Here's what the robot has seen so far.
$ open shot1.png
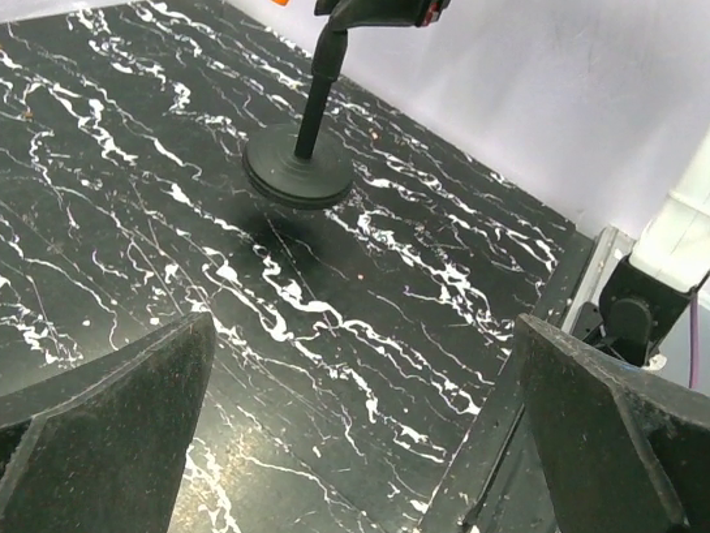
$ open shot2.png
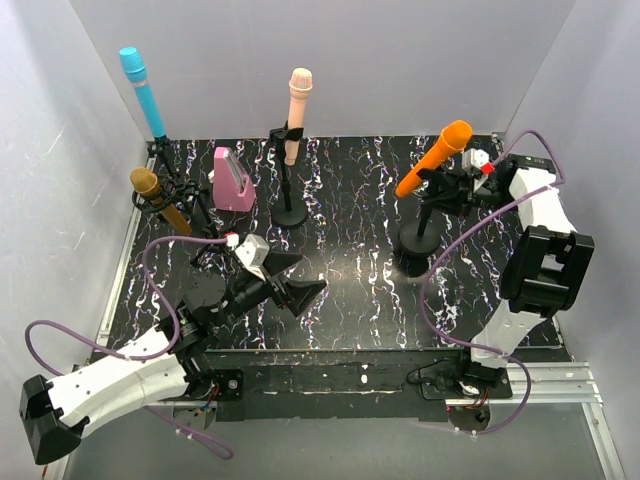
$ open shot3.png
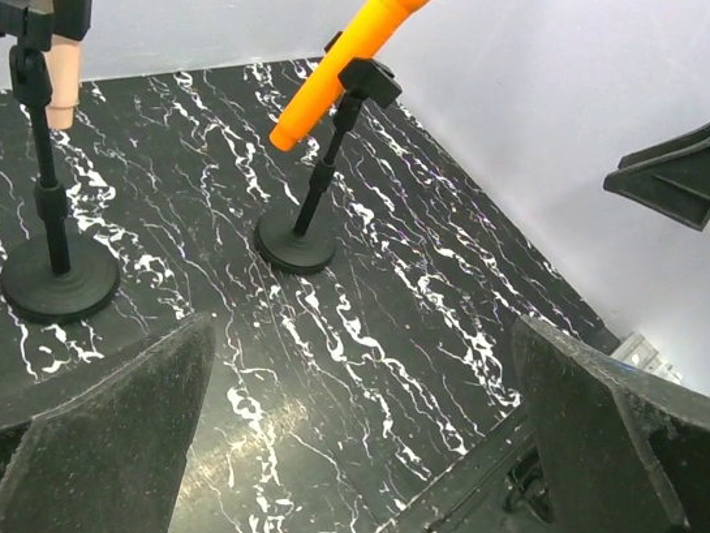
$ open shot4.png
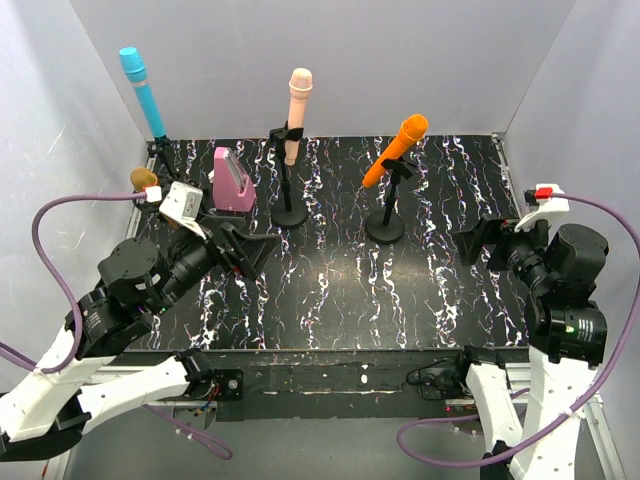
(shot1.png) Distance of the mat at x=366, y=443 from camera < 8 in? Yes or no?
no
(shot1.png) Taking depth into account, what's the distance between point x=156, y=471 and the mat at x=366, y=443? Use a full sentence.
Between point x=156, y=471 and the mat at x=366, y=443, the distance is 12.1 in.
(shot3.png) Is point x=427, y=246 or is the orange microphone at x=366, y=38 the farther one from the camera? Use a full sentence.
When point x=427, y=246 and the orange microphone at x=366, y=38 are compared by camera distance, the farther is point x=427, y=246.
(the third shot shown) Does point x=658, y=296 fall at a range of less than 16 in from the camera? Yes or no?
no
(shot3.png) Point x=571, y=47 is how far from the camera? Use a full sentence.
The picture puts point x=571, y=47 at a depth of 29.1 in.
